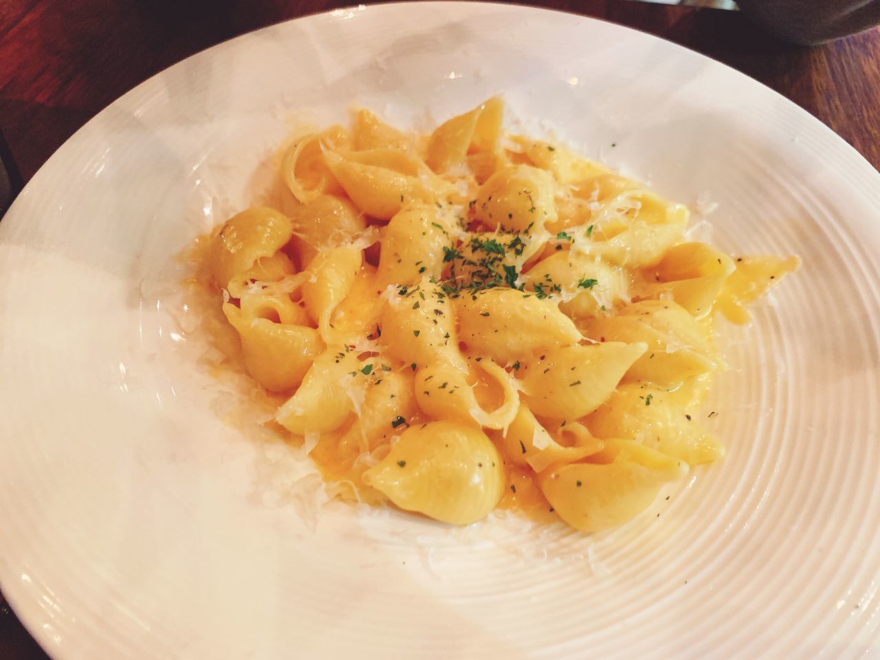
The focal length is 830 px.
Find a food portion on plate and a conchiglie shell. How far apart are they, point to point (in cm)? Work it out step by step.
Food portion on plate: at (480, 322), depth ≈ 22.1 cm
Conchiglie shell: at (603, 491), depth ≈ 19.5 cm
Difference across the image ≈ 4.9 cm
Depth difference = 22.1 − 19.5 = 2.6 cm
Straight-line distance = √(difference across the image² + depth difference²) = √(4.9² + 2.6²) = 5.5 cm
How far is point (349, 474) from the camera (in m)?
0.207
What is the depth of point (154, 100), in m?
0.247
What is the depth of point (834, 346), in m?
0.229
